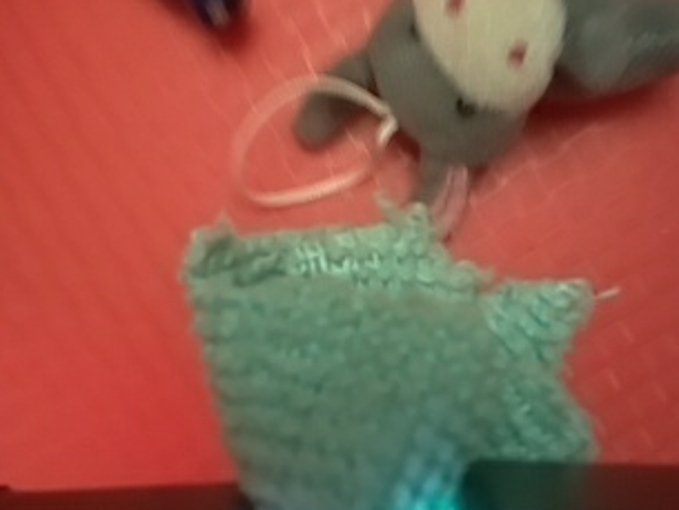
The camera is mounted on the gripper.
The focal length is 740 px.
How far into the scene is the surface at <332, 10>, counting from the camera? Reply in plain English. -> The depth of the surface at <332, 10> is 179 millimetres.
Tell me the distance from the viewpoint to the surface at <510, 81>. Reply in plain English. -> As far as I can tell, the surface at <510, 81> is 139 millimetres from the camera.
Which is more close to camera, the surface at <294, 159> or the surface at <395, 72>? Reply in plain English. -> The surface at <294, 159> and the surface at <395, 72> differ in depth, and the closer of them is the surface at <395, 72>.
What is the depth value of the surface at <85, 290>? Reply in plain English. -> Looking through the camera, the surface at <85, 290> is about 185 millimetres away.
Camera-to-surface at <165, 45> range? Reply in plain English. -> The estimated depth of the surface at <165, 45> from the camera is 181 millimetres.
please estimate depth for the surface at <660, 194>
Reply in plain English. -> The distance from the camera to the surface at <660, 194> is 180 millimetres.
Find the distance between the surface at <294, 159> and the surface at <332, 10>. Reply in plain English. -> distance from the surface at <294, 159> to the surface at <332, 10> is roughly 37 millimetres
